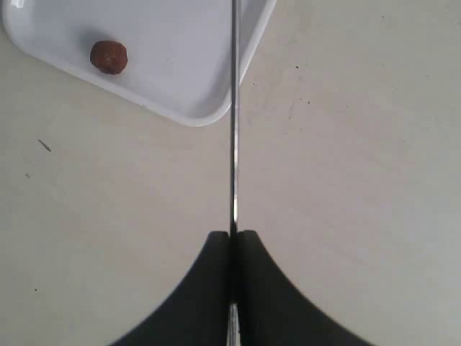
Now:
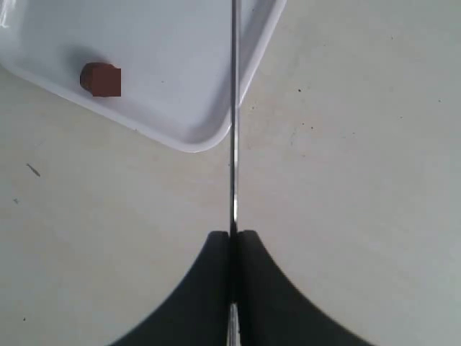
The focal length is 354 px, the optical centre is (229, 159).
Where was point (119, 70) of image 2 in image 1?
[126, 48]
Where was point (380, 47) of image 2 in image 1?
[374, 25]
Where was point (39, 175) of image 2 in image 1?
[50, 151]
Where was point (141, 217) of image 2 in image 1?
[147, 189]
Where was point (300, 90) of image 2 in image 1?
[297, 67]
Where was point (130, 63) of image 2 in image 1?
[137, 42]
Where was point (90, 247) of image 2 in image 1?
[98, 219]
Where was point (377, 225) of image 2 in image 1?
[370, 195]
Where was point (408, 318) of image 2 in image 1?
[400, 284]
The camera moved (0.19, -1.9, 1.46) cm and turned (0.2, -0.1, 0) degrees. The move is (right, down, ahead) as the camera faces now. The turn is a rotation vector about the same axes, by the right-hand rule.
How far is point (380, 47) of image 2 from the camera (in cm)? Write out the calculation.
Match in image 1: (374, 25)
Lens distortion: small
Without the rotation = (374, 25) rotated by (-0.2, 0.1, 0) degrees = (375, 26)
Parallax in y = 26 - 47 = -21 px
Pixels from centre = 26 - 159 = -133 px
Depth = (focal length · move down - pixels from centre · move ahead) / parallax = (354 · (-1.9) - (-133) · 1.46) / (-21) = (-672.6 - (-194.18)) / (-21) = -478.42 / (-21) = 22.8 cm
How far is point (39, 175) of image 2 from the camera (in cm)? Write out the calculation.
Match in image 1: (50, 151)
Lens distortion: small
Without the rotation = (50, 151) rotated by (-0.2, 0.1, 0) degrees = (51, 152)
Parallax in y = 152 - 175 = -23 px
Pixels from centre = 152 - 159 = -7 px
Depth = (focal length · move down - pixels from centre · move ahead) / parallax = (354 · (-1.9) - (-7) · 1.46) / (-23) = (-672.6 - (-10.22)) / (-23) = -662.38 / (-23) = 28.8 cm
